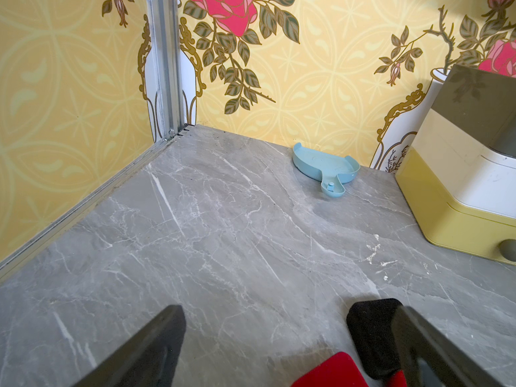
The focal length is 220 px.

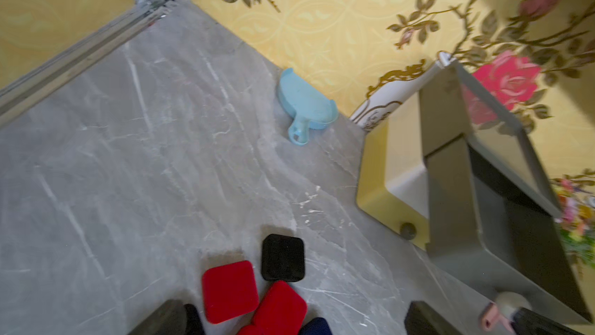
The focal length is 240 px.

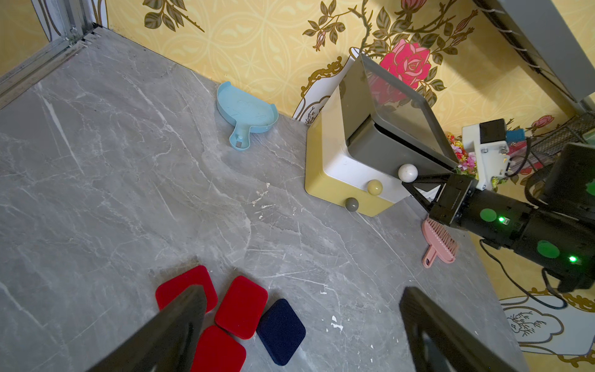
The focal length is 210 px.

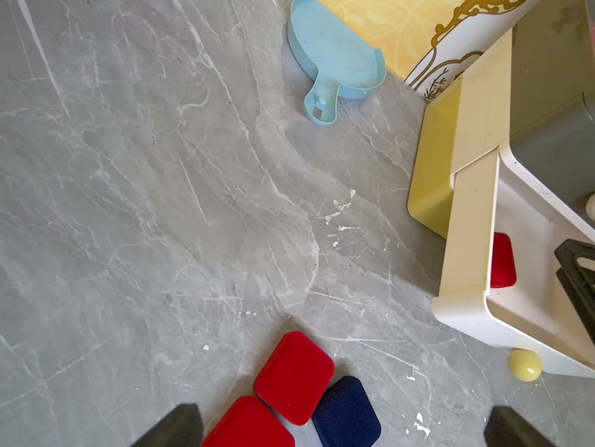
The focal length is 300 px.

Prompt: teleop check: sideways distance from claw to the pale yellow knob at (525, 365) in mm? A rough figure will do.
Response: right 168

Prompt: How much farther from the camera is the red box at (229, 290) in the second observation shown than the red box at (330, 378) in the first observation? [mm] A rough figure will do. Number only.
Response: 101

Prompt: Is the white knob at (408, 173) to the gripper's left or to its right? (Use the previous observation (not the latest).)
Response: right

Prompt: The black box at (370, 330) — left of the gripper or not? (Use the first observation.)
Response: nope

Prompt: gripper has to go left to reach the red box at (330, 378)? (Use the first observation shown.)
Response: nope

